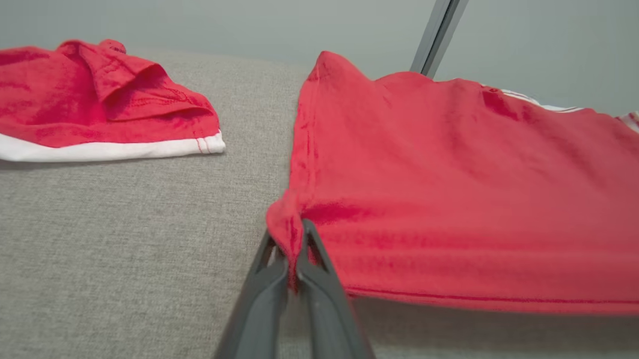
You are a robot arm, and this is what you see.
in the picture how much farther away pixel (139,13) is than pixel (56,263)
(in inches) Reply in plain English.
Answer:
It's 17.8 in farther away.
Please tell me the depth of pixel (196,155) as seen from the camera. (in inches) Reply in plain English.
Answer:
Approximately 7.7 in.
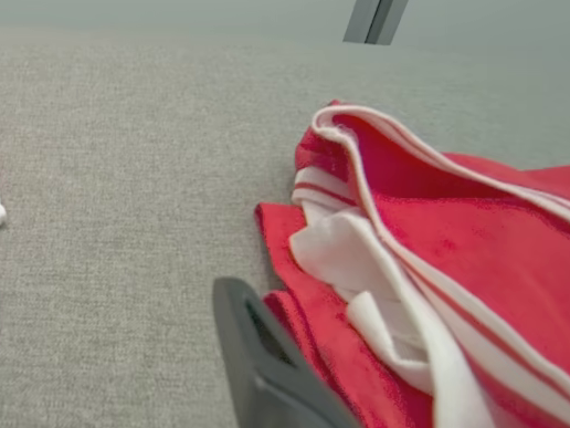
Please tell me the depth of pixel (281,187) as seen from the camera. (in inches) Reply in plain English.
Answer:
Approximately 9.5 in.
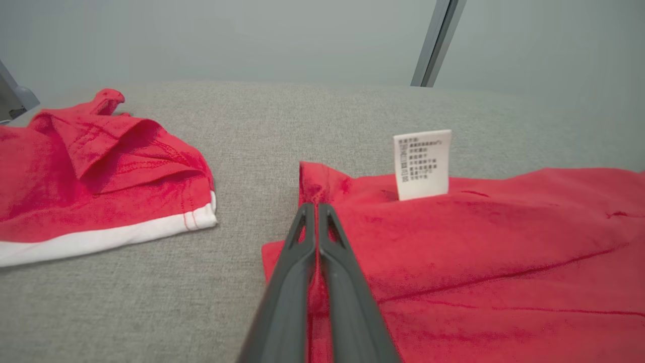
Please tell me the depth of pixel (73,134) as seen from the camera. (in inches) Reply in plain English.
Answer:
Approximately 5.8 in.
